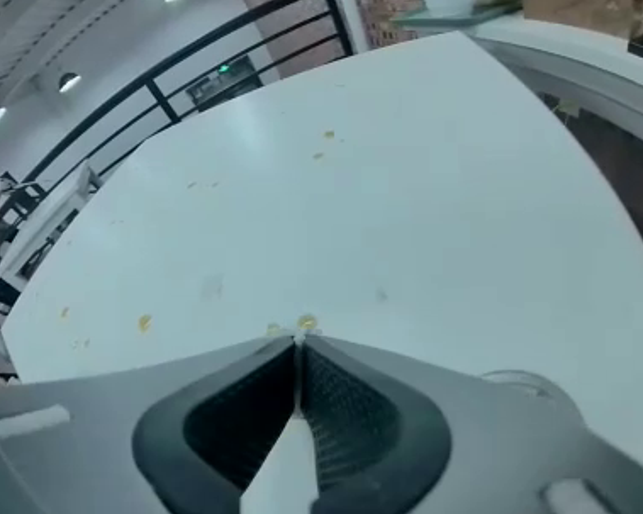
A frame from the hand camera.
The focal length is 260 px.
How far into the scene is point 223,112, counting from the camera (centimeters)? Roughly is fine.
Depth: 43 centimeters.
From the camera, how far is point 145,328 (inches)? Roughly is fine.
Close to 7 inches.
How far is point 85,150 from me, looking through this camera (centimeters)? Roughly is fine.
Estimated at 410 centimeters.
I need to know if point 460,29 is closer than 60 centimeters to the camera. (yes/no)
Yes
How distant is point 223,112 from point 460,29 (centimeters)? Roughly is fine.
That's roughly 48 centimeters.
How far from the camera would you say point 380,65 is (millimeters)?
295 millimeters.
